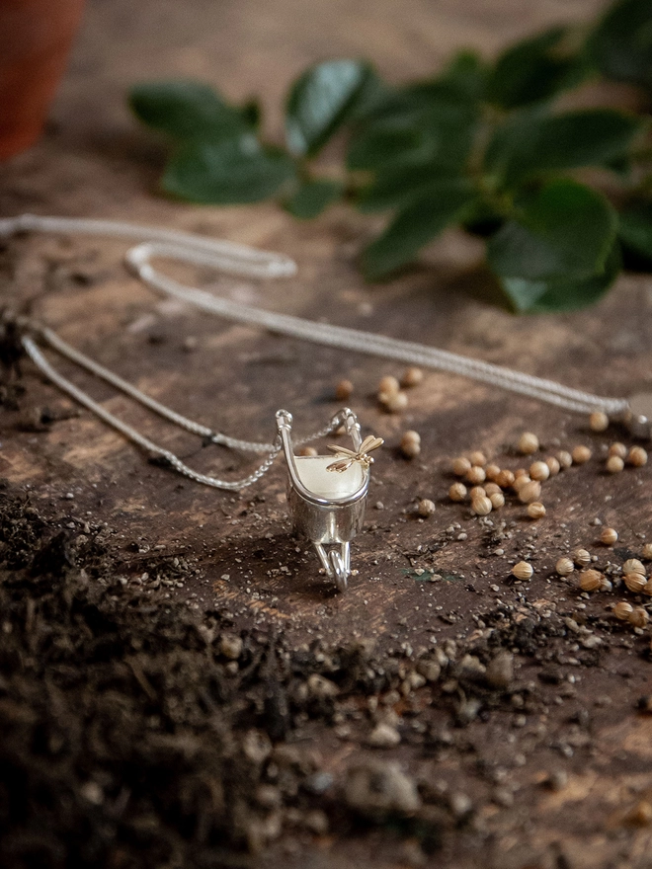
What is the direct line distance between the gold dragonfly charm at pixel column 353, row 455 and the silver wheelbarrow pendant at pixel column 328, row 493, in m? 0.006 m
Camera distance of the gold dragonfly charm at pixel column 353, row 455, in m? 0.153 m
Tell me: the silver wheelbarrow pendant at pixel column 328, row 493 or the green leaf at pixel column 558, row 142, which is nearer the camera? the silver wheelbarrow pendant
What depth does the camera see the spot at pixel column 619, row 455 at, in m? 0.173 m
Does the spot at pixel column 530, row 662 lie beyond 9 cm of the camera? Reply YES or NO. YES
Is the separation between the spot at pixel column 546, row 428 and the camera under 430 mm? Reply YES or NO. YES
